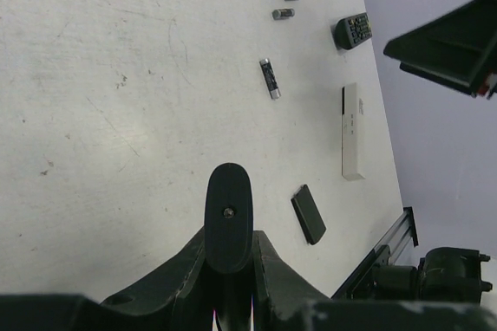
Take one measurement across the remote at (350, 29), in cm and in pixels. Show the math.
Physical size ≈ 4.5 cm
Edges: (347, 17), (356, 46)
Size in pixels = √((356 - 347)² + (46 - 17)²) = 30 px
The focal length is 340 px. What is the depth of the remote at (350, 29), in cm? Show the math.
Distance from the camera = focal length × physical size / size in pixels = 340 × 4.5 / 30 = 51.0 cm
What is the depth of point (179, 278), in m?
0.09
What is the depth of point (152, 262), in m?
0.23
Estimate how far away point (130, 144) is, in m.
0.23
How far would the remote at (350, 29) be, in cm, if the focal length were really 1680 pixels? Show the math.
Distance from the camera = focal length × physical size / size in pixels = 1680 × 4.5 / 30 = 252.0 cm
